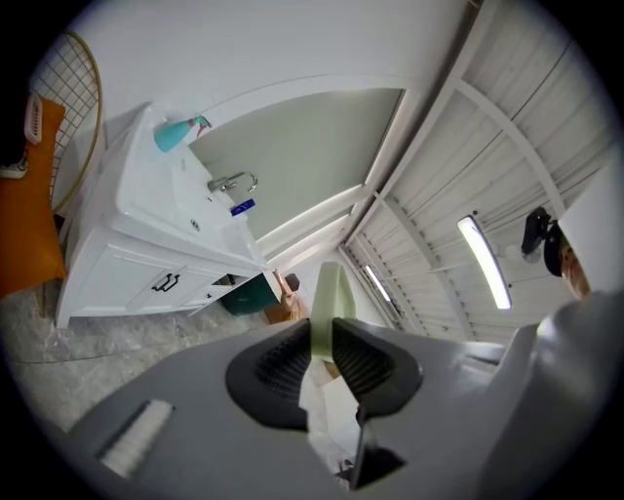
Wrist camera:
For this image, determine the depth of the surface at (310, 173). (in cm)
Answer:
139.7 cm
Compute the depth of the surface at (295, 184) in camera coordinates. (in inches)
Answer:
55.9 in
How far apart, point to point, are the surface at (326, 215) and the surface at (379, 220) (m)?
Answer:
1.615 m
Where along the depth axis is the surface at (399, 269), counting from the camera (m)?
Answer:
3.428 m
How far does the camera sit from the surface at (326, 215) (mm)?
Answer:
2151 mm
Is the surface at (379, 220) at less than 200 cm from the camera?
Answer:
Nope
